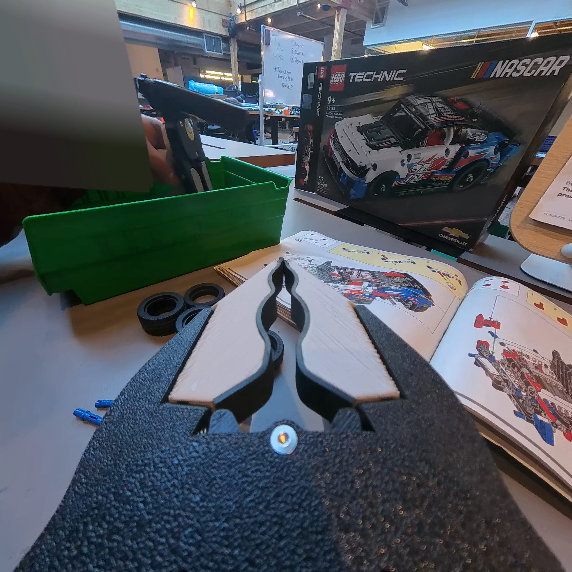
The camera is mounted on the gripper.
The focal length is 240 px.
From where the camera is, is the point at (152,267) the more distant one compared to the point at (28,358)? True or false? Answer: True
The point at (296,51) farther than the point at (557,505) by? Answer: 97.9 inches
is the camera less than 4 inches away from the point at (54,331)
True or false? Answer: False
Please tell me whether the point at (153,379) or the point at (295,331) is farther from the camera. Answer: The point at (295,331)
